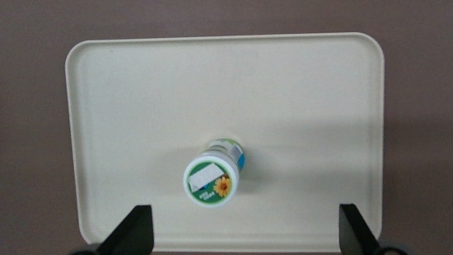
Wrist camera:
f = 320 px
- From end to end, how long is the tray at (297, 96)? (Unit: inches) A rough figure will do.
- Estimated 15 in.
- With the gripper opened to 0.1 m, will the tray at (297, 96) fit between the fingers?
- no
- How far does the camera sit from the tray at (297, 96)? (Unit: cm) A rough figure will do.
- Estimated at 38 cm.
